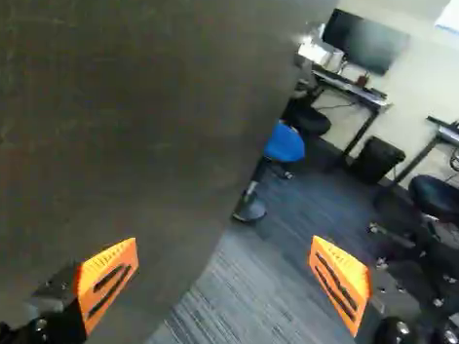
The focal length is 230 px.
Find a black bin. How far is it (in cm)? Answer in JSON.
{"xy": [379, 156], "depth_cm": 227.1}
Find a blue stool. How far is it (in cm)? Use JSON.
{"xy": [286, 146], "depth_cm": 118.0}
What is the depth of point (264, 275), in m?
1.217
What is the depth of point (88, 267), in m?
0.136
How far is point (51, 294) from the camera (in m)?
0.111
